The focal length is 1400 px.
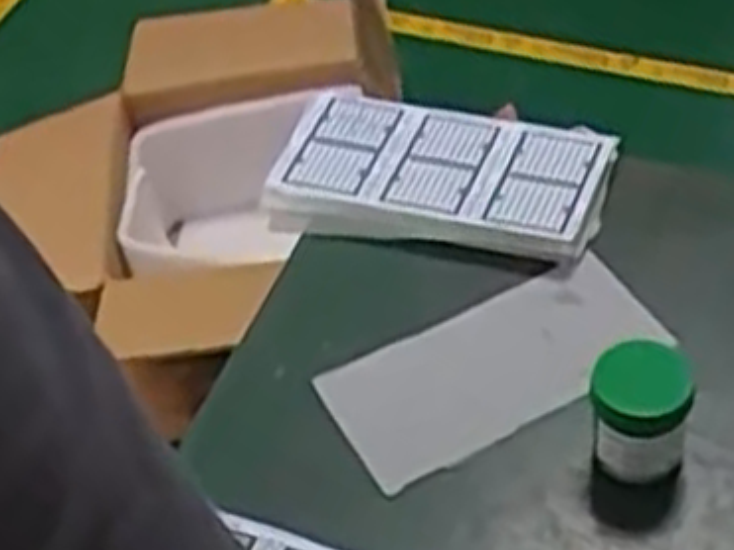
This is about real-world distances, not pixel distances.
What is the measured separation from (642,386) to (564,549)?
11.4 cm

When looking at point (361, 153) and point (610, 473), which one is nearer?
point (610, 473)

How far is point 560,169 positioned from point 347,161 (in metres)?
0.174

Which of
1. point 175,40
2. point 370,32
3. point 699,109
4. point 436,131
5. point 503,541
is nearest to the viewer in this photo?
point 503,541

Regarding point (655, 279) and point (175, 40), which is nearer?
point (655, 279)

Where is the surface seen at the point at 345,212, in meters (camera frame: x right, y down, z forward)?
(-0.017, -0.048, 1.100)

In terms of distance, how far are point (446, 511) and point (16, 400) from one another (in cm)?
68.2

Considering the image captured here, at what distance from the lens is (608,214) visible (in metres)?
1.073

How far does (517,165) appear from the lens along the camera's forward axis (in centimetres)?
110.7

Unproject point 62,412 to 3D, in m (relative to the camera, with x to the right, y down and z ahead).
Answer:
(-0.057, 0.026, 0.265)

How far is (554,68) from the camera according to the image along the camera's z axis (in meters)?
2.585

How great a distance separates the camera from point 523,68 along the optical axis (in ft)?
8.719

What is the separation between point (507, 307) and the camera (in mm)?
1044

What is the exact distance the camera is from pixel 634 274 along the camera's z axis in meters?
1.034

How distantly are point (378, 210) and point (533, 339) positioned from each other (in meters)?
0.162

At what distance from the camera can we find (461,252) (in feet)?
3.514

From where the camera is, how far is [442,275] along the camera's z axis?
1.074 m

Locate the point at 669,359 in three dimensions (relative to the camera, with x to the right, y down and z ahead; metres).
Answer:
(0.189, 0.052, 0.863)

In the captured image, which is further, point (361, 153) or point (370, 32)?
point (370, 32)

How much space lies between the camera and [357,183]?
1.126 metres

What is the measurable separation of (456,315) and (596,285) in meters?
0.108

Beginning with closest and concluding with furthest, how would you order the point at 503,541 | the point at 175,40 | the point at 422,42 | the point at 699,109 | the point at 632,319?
the point at 503,541, the point at 632,319, the point at 175,40, the point at 699,109, the point at 422,42

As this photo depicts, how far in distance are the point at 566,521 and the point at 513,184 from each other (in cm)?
31.0
